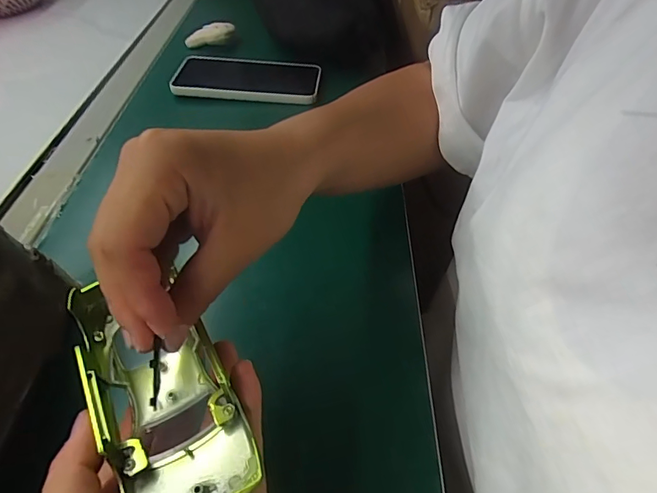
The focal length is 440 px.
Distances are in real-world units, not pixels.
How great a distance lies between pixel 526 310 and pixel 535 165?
6.9 cm

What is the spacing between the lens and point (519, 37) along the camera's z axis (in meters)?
0.248

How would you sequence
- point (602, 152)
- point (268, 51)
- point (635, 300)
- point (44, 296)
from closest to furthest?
point (635, 300) < point (602, 152) < point (44, 296) < point (268, 51)

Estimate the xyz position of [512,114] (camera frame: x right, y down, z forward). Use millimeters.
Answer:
(112, -80, 265)

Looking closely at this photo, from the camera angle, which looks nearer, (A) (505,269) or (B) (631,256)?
(B) (631,256)

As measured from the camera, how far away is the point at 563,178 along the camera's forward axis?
184mm

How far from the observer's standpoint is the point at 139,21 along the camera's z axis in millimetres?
1003

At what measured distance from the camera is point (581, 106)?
0.631 feet

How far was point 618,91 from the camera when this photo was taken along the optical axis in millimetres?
179

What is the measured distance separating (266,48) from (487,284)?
43.2 cm

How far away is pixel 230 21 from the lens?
0.582m

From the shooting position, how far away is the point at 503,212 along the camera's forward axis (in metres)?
0.217

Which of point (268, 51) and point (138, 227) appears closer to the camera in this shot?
point (138, 227)

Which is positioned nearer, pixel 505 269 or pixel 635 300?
pixel 635 300

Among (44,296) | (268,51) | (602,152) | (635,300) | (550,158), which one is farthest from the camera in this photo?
(268,51)

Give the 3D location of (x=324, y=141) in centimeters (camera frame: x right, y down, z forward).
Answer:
(-0.2, -5.4, 22.3)

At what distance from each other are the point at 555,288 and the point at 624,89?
0.086m

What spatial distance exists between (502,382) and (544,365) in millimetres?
27

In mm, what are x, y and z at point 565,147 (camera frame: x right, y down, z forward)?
(103, -43, 190)

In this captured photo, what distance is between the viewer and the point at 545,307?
0.580 ft

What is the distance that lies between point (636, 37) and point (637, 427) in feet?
0.510

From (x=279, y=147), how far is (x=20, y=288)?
0.177 metres

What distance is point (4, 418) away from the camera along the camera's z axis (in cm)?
24.2
